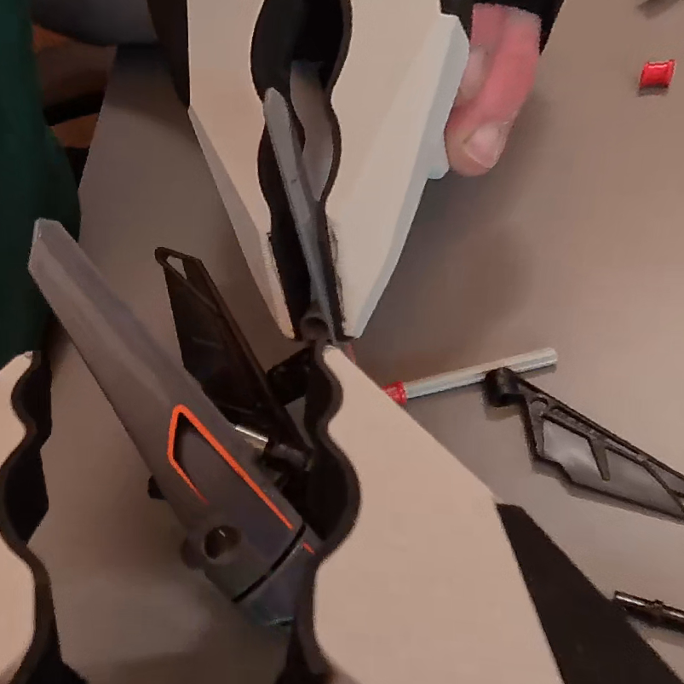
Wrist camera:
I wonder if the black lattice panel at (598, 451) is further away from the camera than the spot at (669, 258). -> no
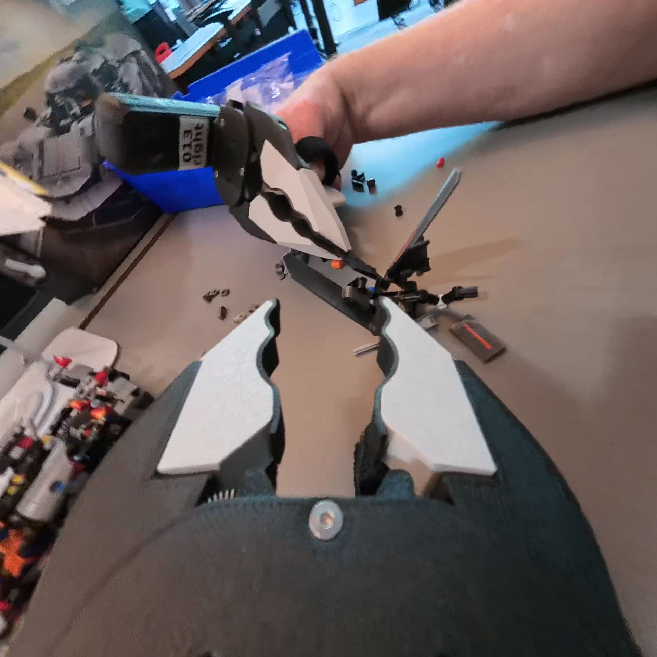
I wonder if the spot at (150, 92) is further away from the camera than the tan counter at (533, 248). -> yes
